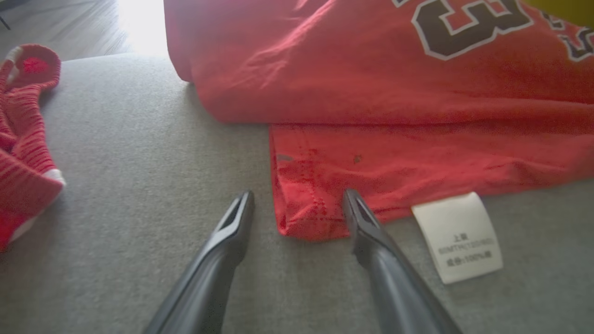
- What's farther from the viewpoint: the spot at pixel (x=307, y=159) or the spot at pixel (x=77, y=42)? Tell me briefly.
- That would be the spot at pixel (x=77, y=42).
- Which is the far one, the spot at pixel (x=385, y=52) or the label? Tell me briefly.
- The spot at pixel (x=385, y=52) is further.
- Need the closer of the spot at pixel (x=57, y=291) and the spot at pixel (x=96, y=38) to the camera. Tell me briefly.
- That would be the spot at pixel (x=57, y=291).
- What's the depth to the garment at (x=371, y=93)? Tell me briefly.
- The camera is 12.6 centimetres from the garment at (x=371, y=93).
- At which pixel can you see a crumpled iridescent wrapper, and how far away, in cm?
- I can't tell, because I don't see any crumpled iridescent wrapper.
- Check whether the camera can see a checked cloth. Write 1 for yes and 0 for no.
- 0
